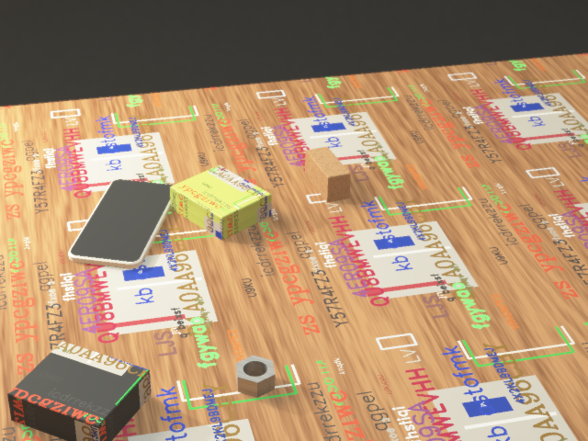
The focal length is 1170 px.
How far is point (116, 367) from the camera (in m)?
0.988
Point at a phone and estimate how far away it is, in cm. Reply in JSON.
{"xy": [123, 224], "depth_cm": 121.6}
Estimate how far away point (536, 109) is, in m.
1.472
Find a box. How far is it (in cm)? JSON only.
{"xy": [327, 174], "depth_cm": 126.3}
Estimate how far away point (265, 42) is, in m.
3.521
